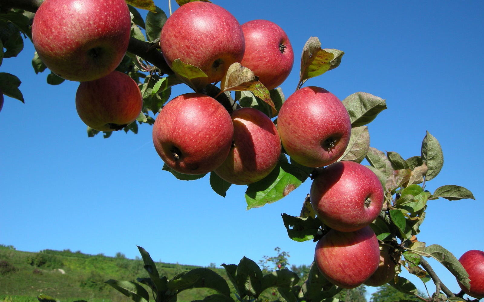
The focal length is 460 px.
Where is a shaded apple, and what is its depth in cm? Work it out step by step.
Pixel: (192, 133)
Endpoints: (185, 173), (201, 94)
Apparent size = √((201 - 185)² + (173 - 94)²) = 81 px
Physical size ≈ 6.8 cm
Distance = focal length × physical size / apparent size = 460 × 6.8 / 81 = 38.6 cm
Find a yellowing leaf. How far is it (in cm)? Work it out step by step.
Pixel: (314, 60)
Endpoints: (298, 87), (319, 39)
Apparent size = √((319 - 298)² + (87 - 39)²) = 52 px
Physical size ≈ 5.1 cm
Distance = focal length × physical size / apparent size = 460 × 5.1 / 52 = 45.1 cm
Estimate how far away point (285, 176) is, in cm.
44.6
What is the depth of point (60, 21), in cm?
35.8
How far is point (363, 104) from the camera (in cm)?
50.5
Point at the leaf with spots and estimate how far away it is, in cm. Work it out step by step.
Pixel: (274, 185)
Endpoints: (246, 203), (299, 169)
Apparent size = √((299 - 246)² + (203 - 169)²) = 63 px
Physical size ≈ 5.9 cm
Distance = focal length × physical size / apparent size = 460 × 5.9 / 63 = 43.1 cm
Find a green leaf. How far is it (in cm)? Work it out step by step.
Pixel: (199, 281)
Endpoints: (170, 280), (226, 282)
Apparent size = √((226 - 170)² + (282 - 280)²) = 56 px
Physical size ≈ 6.9 cm
Distance = focal length × physical size / apparent size = 460 × 6.9 / 56 = 56.7 cm
